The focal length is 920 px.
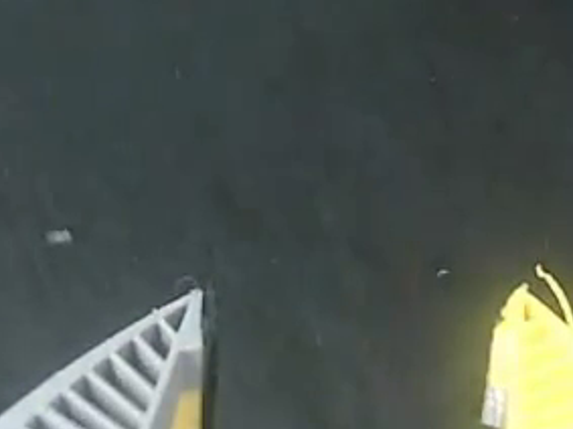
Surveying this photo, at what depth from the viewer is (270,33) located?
298 mm

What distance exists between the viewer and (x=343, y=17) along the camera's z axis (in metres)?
0.29

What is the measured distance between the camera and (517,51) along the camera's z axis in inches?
11.21

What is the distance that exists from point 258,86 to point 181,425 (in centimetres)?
19.6

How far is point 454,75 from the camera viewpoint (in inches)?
11.35

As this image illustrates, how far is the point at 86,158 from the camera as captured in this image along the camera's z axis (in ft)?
1.01

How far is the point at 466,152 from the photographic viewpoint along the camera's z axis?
0.29 metres

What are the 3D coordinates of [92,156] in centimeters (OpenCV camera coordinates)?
(-6.5, -1.9, 30.8)

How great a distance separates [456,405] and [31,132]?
0.544 feet

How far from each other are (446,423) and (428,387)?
0.01m

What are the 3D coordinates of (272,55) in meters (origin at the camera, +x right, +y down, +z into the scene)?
(-0.005, -0.052, 0.298)

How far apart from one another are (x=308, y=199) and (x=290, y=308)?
0.117ft

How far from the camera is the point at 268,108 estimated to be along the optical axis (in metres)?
0.30

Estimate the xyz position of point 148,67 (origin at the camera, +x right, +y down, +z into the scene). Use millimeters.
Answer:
(-46, -49, 305)

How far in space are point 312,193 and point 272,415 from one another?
7.3cm

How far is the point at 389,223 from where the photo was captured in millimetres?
293

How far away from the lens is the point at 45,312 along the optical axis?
1.021 ft
